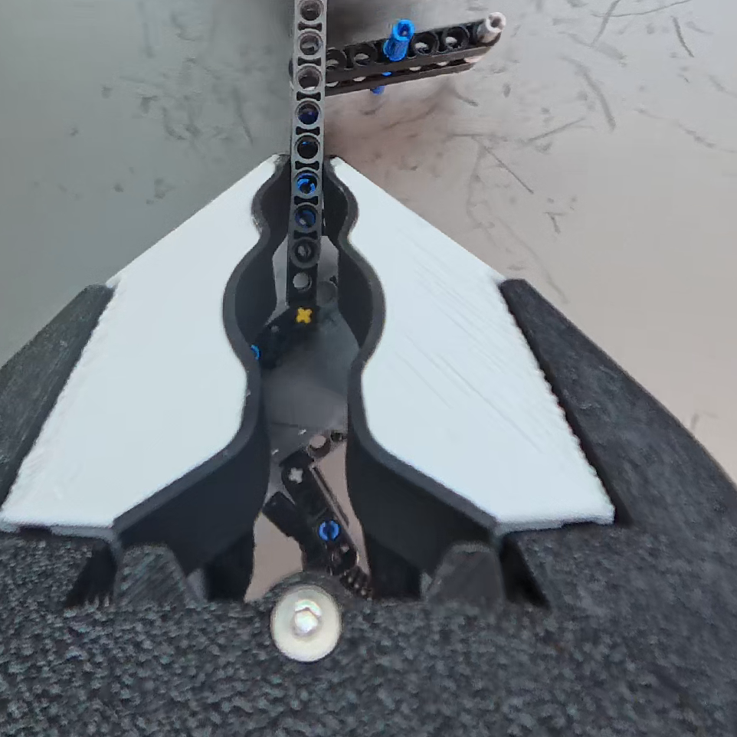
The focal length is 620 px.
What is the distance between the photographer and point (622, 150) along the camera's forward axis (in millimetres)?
192

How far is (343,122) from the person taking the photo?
185 mm

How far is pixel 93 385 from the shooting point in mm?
78

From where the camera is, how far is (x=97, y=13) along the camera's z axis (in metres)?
0.172

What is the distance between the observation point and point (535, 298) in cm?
9.6

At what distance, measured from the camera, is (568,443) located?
0.256 ft

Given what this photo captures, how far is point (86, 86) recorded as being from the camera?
6.96 inches

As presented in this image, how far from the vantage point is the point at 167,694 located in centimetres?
5.3

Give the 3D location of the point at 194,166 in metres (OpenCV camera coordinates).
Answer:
(-0.056, -0.066, 0.184)

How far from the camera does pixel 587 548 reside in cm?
6.9
